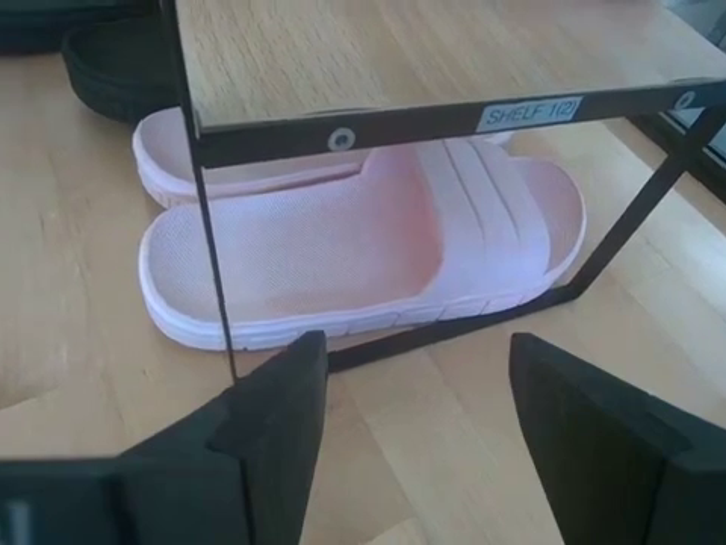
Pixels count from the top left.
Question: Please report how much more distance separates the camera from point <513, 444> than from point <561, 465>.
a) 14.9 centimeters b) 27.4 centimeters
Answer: a

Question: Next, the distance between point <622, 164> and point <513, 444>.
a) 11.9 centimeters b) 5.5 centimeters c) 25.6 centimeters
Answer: c

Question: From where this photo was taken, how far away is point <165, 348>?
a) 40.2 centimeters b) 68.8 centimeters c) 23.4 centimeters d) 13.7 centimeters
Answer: c

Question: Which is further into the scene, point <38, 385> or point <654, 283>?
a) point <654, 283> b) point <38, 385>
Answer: a

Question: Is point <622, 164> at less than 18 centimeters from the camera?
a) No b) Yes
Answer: a

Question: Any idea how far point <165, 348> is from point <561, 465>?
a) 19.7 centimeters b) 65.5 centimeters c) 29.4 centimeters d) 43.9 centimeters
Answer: a

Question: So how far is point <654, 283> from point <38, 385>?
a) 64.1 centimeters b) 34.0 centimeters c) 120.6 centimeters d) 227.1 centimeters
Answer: b

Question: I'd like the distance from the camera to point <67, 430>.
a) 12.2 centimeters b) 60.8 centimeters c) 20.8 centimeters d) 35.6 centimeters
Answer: c

